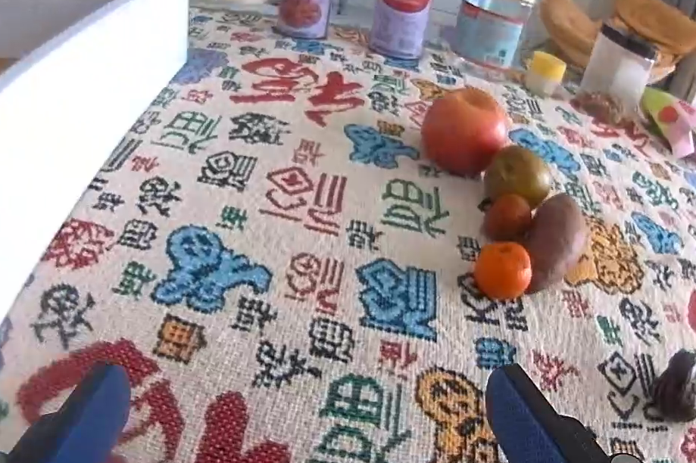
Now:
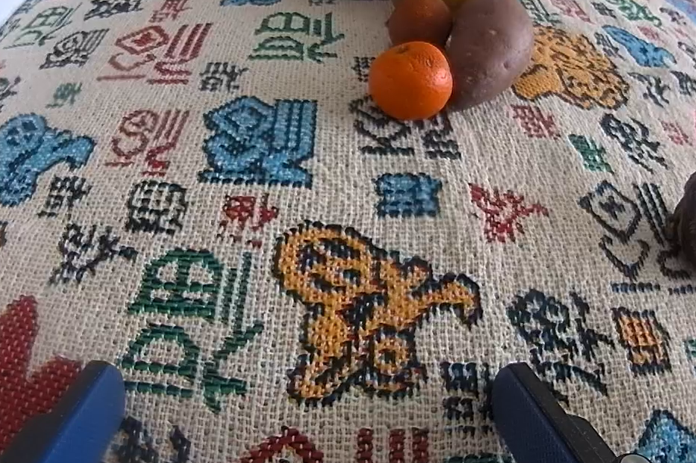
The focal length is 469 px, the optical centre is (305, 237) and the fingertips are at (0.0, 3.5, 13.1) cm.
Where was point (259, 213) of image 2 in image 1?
[404, 356]
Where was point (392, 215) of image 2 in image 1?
[486, 368]
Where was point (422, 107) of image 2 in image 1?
[510, 293]
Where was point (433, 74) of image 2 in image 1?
[521, 271]
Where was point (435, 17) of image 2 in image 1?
[521, 217]
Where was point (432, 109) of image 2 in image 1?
[515, 294]
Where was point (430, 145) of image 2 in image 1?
[509, 319]
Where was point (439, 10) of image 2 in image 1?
[525, 212]
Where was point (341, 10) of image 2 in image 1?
[444, 186]
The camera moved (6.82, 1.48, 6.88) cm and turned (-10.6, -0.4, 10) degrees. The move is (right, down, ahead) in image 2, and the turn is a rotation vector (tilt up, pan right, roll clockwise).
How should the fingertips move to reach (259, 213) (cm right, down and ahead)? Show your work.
Same point in image 1: (404, 356)
Lens distortion: small
Without the rotation = (404, 356) rotated by (10.6, 0.4, -10) degrees = (416, 249)
Shift in x = 416 - 259 = 157 px
Pixels from centre = 416 - 305 = 111 px
Depth = (focal length × move right - pixels from centre × move ahead) / shift = (469 × 6.82 - 111 × 6.88) / 157 = (3198.58 - 763.68) / 157 = 2434.9 / 157 = 15.5 cm
Right of the camera = (x - centre x) × depth / focal length = (259 - 305) × 15.5 / 469 = -1.5 cm
Down from the camera = (y - centre y) × depth / focal length = (213 - 237) × 15.5 / 469 = -0.8 cm
Offset = (right, down, depth) - fingertips = (-1.5, -0.8, 15.5) - (0.0, 3.5, 13.1) = (-1.5, -4.3, 2.4) cm
Between the fingers? no
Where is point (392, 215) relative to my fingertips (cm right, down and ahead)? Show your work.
Same point in image 1: (486, 368)
Lens distortion: too large to triangulate
Estimated depth ≈ 14.7 cm
Right of the camera = (x - centre x) × depth / focal length = (392 - 305) × 14.7 / 469 = 2.7 cm
Down from the camera = (y - centre y) × depth / focal length = (215 - 237) × 14.7 / 469 = -0.7 cm
Offset = (right, down, depth) - fingertips = (2.7, -0.7, 14.7) - (0.0, 3.5, 13.1) = (2.7, -4.2, 1.6) cm
Between the fingers? no
